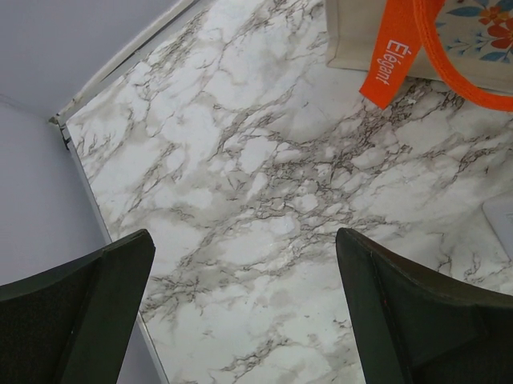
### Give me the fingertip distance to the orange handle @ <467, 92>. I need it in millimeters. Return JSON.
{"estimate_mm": 237}

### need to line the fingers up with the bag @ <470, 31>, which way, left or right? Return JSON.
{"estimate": "right"}

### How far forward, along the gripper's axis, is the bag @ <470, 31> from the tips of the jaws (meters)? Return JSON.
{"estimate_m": 0.250}

